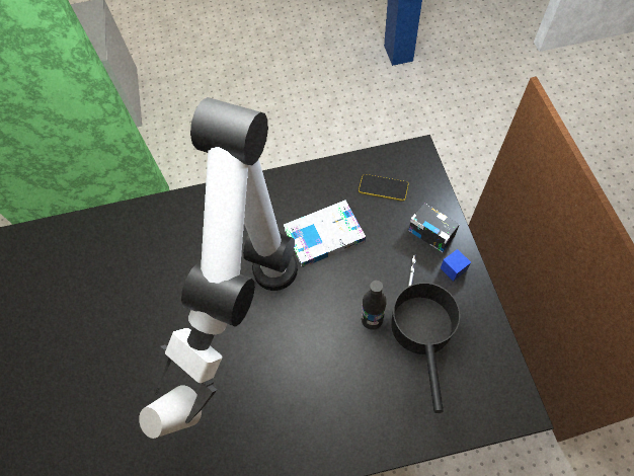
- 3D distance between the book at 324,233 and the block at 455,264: 38 centimetres.
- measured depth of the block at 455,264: 141 centimetres.
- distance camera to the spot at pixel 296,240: 150 centimetres.
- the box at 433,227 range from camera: 145 centimetres.
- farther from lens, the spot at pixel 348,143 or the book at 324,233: The spot at pixel 348,143.
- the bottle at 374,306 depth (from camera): 126 centimetres.
